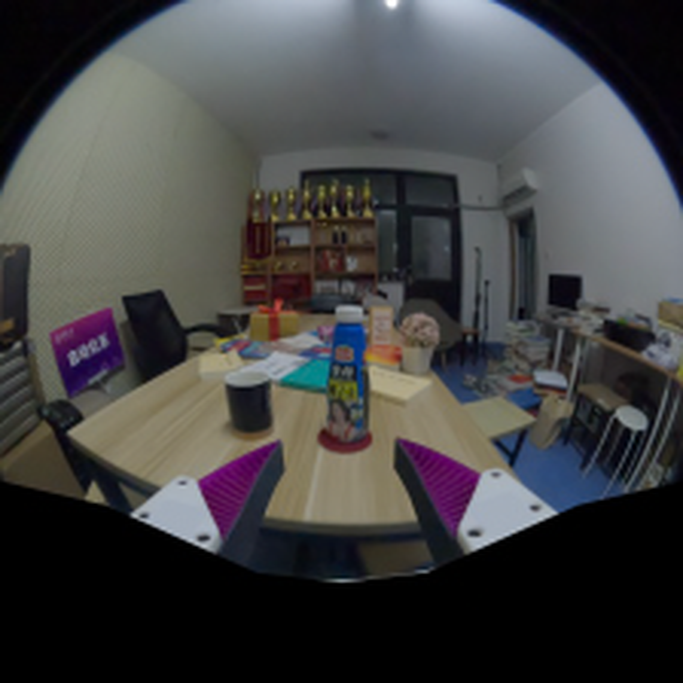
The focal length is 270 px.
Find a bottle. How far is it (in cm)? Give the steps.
Pixel: (349, 379)
Edges: (330, 375), (367, 375)
Size in the image = 367 - 330 = 37 px
True size ≈ 5.4 cm
Depth = focal length × true size / size in the image = 270 × 5.4 / 37 = 39.4 cm
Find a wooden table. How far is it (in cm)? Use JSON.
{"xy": [184, 428], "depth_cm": 41.7}
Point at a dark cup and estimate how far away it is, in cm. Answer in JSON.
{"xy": [251, 400], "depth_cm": 40.2}
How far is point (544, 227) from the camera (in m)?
2.251
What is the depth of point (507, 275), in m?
3.481
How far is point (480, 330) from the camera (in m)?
3.430
